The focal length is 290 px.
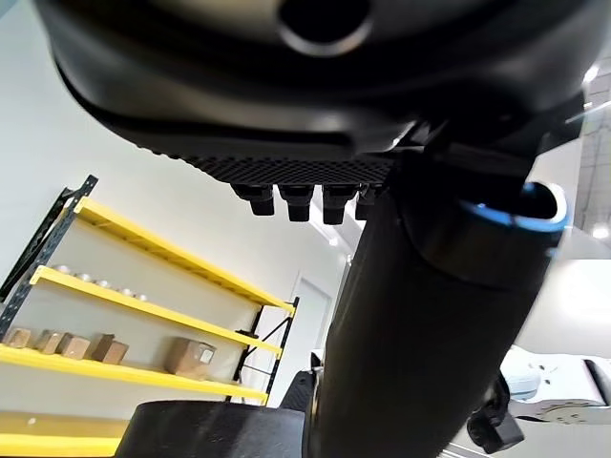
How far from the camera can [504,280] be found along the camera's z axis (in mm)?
59

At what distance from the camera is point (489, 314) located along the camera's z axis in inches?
2.55

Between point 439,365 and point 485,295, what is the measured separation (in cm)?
2.1

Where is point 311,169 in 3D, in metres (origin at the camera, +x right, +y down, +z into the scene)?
(-0.002, -0.020, 0.082)

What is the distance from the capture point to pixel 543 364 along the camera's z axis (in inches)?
11.68

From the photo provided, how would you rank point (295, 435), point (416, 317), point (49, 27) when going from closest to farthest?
1. point (49, 27)
2. point (416, 317)
3. point (295, 435)

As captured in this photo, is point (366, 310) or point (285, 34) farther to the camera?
point (366, 310)

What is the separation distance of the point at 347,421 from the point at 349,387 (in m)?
0.010

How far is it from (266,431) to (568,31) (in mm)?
148

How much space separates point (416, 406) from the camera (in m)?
0.073

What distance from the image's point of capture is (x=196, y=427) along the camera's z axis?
0.392 ft

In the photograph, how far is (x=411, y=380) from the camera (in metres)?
0.072

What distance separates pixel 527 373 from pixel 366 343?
0.302 meters

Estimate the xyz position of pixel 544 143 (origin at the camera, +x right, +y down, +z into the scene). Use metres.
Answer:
(0.046, -0.020, 0.058)

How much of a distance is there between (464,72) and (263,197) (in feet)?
0.332

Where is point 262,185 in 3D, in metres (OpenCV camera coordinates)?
(-0.022, -0.021, 0.111)

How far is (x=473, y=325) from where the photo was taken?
6.6cm

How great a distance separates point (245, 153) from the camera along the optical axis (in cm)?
6.8

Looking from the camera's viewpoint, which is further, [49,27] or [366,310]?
[366,310]

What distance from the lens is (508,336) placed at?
0.221 feet

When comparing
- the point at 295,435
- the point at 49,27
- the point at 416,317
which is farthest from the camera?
the point at 295,435
